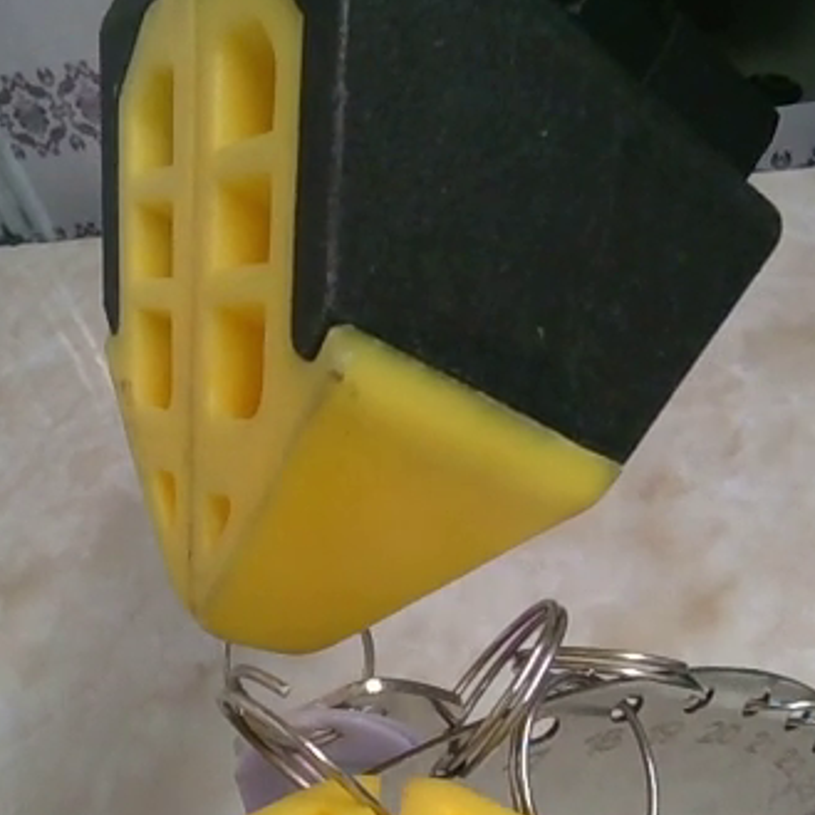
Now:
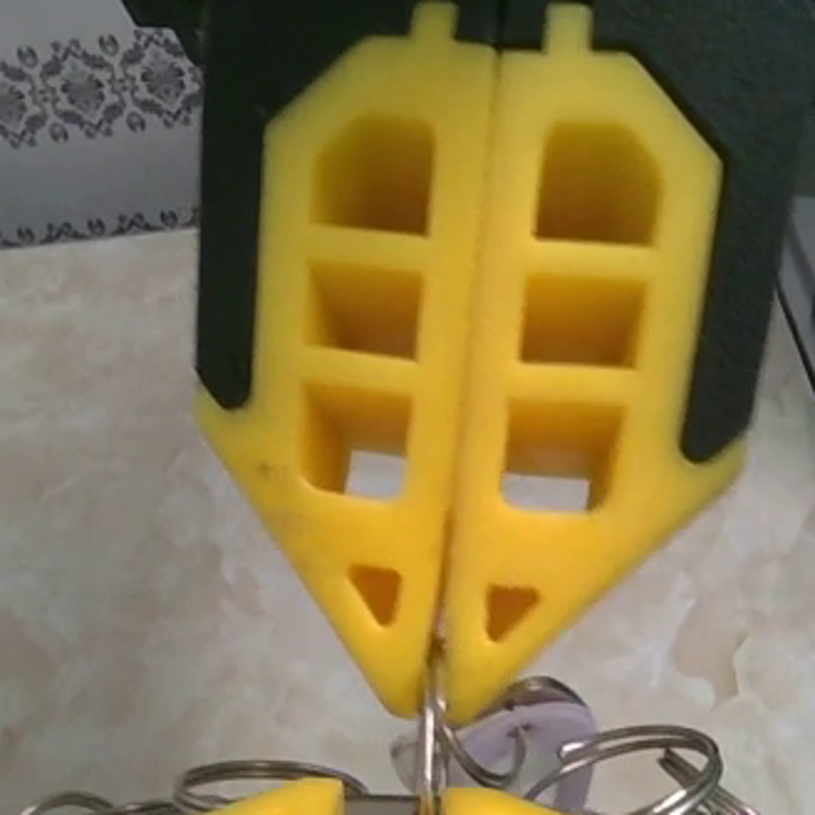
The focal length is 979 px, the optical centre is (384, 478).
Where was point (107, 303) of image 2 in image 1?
hidden
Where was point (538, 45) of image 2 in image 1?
moved
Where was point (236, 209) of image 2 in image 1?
moved
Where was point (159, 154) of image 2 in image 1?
hidden
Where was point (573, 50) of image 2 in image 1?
moved
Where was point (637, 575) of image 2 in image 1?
out of view
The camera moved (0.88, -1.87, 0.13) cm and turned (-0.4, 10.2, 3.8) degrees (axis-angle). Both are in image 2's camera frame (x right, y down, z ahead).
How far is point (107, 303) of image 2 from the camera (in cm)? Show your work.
Same point in image 1: hidden, so can't triangulate
Depth by eye ≈ 61.7 cm
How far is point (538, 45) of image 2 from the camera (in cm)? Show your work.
Same point in image 1: it moved, so can't triangulate
Depth by eye ≈ 8.2 cm
